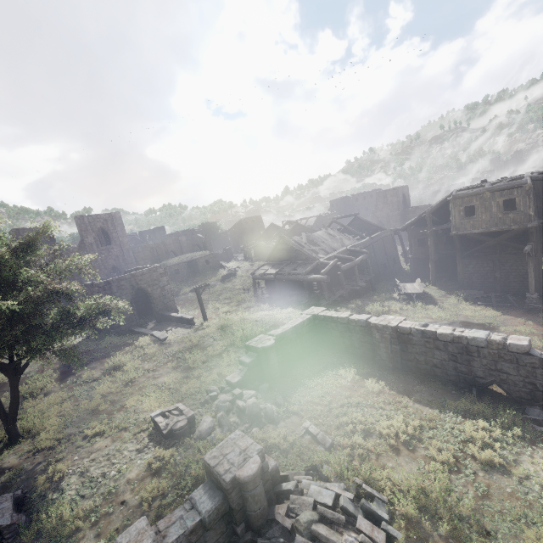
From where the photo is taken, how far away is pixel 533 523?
6660mm

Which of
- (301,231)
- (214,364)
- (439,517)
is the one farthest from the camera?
(301,231)

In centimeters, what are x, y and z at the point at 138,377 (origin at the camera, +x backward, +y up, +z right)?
(-1630, -634, -797)

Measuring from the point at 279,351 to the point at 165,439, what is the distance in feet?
22.5

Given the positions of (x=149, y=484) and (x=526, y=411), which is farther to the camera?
(x=526, y=411)

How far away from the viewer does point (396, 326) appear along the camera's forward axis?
527 inches

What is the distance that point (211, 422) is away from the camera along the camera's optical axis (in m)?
11.1

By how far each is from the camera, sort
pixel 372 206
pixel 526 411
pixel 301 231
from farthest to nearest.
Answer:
pixel 372 206 → pixel 301 231 → pixel 526 411

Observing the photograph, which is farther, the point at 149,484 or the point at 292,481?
the point at 149,484

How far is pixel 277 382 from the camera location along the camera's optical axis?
14.2 metres

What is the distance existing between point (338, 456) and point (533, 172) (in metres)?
30.8

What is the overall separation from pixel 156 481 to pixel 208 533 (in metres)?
3.13

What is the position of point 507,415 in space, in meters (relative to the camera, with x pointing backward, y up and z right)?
(-9.74, -5.16, 8.48)

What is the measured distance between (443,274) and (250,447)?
29.8m

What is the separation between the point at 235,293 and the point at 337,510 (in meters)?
28.5

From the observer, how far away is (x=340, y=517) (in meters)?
6.82

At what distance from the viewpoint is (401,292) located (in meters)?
25.8

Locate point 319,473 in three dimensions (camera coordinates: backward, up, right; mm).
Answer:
(-8281, -6172, 1462)

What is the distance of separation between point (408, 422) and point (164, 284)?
74.7ft

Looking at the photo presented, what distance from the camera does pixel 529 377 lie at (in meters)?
10.2

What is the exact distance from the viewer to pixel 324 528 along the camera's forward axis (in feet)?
21.9

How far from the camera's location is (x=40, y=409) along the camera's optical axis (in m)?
14.2

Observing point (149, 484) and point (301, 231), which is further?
point (301, 231)
